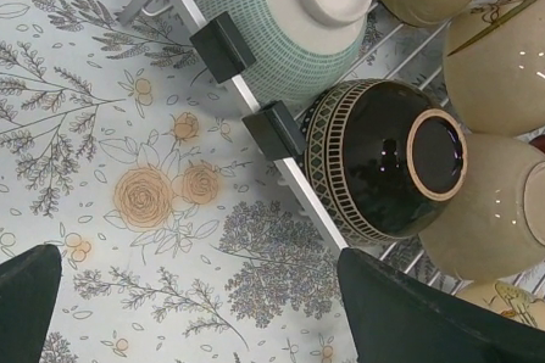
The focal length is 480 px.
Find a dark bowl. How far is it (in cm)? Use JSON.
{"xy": [384, 165], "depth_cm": 26.6}
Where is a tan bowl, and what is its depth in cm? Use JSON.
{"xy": [522, 52], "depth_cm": 32.9}
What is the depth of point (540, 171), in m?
0.318
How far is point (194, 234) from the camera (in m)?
0.321
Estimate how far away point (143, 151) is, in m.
0.307
